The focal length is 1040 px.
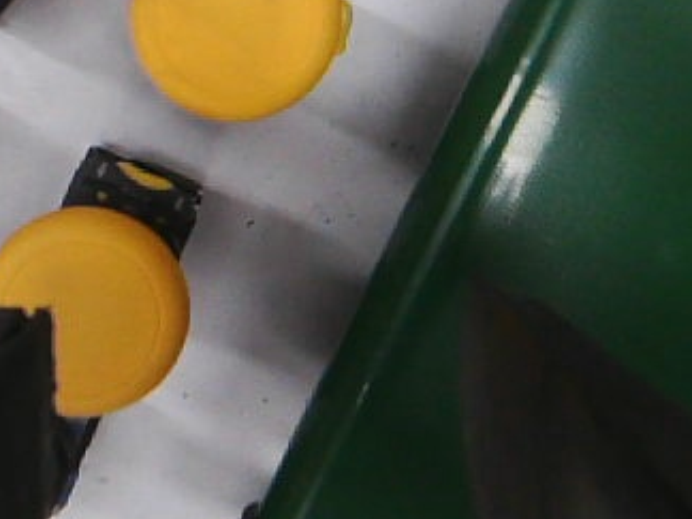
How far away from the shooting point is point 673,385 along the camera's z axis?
8.29 inches

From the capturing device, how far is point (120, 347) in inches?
7.57

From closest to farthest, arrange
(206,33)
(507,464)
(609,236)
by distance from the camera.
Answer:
(507,464) → (206,33) → (609,236)

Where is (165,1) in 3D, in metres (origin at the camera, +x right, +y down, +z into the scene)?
(-0.032, -0.046, 0.180)

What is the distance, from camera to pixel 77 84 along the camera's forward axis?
0.829 feet

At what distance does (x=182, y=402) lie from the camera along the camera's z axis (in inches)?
10.75

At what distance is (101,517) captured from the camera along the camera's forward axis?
279 millimetres

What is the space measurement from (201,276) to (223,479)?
54mm

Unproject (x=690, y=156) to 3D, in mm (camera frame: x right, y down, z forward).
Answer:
(63, -19, 200)

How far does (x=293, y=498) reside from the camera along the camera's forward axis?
212 mm

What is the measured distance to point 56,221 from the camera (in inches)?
7.40

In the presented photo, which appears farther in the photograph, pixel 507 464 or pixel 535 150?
pixel 535 150

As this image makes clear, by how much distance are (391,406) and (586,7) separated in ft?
0.272

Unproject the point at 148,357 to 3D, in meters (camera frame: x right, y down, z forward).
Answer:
(-0.036, 0.018, 0.193)

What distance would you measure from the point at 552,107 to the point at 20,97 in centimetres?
13.2

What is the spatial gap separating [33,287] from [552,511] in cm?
11.6

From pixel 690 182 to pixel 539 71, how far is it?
0.115 ft

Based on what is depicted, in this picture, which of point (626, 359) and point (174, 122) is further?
point (174, 122)

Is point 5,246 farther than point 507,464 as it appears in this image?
Yes

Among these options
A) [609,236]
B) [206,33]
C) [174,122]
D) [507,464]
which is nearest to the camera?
[507,464]

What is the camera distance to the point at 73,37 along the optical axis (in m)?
0.250

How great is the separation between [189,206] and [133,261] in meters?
0.038

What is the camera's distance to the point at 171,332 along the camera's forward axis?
0.634ft
